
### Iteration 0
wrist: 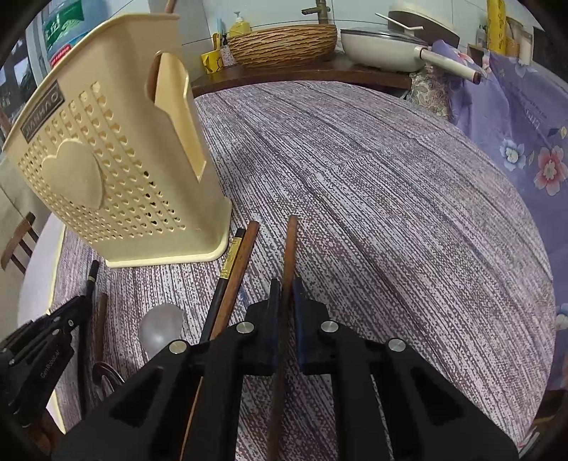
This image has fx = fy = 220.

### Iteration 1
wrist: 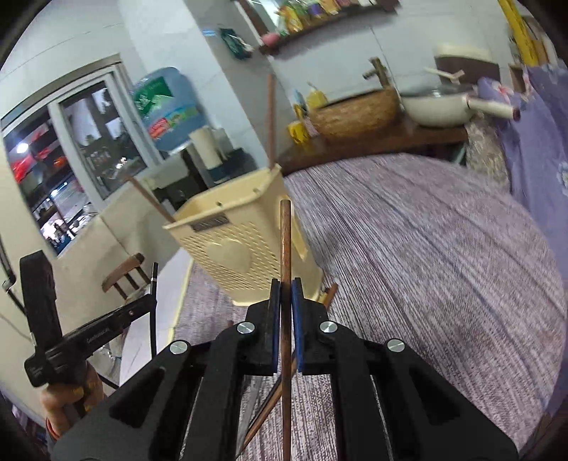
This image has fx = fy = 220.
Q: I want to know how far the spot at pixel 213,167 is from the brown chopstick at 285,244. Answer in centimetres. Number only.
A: 77.3
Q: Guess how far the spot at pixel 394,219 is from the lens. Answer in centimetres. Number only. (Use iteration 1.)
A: 30.6
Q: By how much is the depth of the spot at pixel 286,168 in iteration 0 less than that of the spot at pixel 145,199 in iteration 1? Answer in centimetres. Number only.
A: 71.7
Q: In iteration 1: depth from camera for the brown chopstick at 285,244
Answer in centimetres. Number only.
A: 12.7
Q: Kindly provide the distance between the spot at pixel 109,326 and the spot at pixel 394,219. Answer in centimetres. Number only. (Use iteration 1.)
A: 37.4
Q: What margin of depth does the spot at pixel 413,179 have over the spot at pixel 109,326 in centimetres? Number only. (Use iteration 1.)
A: 24.3
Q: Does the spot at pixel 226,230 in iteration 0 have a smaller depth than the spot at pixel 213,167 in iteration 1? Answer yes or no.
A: Yes
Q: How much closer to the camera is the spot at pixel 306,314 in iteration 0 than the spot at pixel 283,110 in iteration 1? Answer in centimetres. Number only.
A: 94.3
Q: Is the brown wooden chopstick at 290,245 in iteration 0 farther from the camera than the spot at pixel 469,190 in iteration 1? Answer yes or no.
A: No
